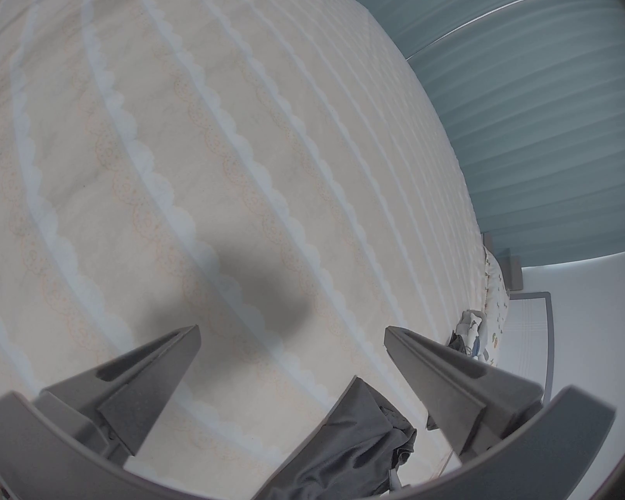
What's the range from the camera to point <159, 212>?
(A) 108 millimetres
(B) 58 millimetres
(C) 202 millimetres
(A)
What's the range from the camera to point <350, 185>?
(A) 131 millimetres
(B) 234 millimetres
(B)
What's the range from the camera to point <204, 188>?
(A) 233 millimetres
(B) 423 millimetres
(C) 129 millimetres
(C)
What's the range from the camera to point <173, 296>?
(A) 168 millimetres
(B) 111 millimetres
(B)
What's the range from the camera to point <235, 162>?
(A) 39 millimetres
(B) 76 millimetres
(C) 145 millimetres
(C)
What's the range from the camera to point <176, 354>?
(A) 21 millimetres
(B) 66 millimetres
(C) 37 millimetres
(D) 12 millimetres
(B)
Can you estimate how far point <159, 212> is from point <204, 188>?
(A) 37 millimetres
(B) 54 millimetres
(A)
